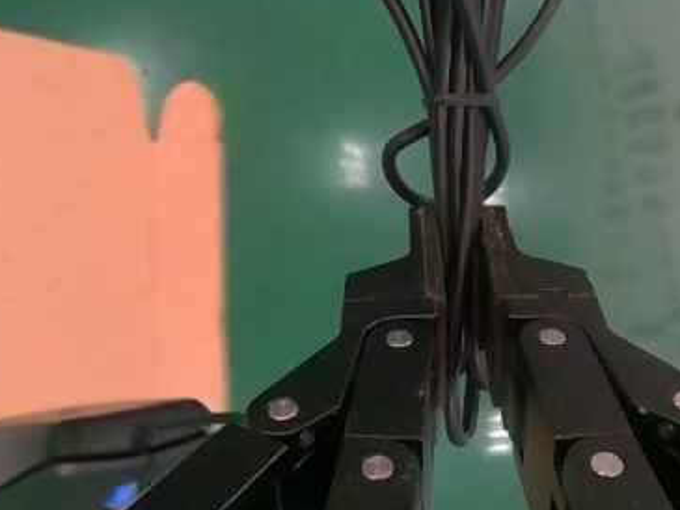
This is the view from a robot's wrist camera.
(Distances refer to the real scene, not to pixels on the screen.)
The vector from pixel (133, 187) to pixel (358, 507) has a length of 43.7 centimeters.
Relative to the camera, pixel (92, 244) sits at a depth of 47.4 centimeters.
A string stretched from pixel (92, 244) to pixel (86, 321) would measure 4.3 centimeters.
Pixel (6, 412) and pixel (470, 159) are 36.5 centimeters apart.
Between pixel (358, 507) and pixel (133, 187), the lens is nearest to pixel (358, 507).
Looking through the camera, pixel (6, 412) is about 43.3 centimeters away.
